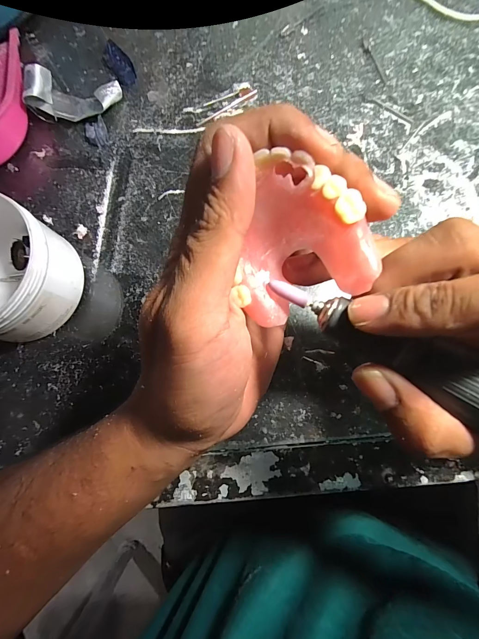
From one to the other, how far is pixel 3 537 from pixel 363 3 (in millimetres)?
463

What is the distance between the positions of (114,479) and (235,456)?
0.321 feet

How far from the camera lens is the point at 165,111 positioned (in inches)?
10.36

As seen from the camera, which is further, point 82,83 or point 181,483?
point 82,83

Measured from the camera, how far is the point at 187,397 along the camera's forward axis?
0.108 metres

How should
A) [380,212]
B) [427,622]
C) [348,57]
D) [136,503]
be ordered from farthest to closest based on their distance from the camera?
[348,57] > [427,622] > [136,503] > [380,212]

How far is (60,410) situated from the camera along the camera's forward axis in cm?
22.1

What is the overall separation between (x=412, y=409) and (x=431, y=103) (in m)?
0.274

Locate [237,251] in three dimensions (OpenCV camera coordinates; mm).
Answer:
(-1, -23, 105)

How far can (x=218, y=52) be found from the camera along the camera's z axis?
271mm

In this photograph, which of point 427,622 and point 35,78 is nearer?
point 427,622

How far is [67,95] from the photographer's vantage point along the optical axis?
264mm

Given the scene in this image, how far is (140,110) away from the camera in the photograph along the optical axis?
26.4 cm

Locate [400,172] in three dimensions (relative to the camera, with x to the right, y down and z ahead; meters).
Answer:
(0.128, -0.117, 0.242)

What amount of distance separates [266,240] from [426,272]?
0.058 m

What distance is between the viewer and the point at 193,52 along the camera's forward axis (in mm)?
273

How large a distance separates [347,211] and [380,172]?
18.4 cm

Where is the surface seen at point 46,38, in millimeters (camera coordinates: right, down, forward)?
(-181, -263, 284)

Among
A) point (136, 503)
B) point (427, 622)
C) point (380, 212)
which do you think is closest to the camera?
point (380, 212)

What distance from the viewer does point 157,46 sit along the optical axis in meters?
0.274

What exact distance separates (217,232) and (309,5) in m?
0.318

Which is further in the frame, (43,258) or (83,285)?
(83,285)

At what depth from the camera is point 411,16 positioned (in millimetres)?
269
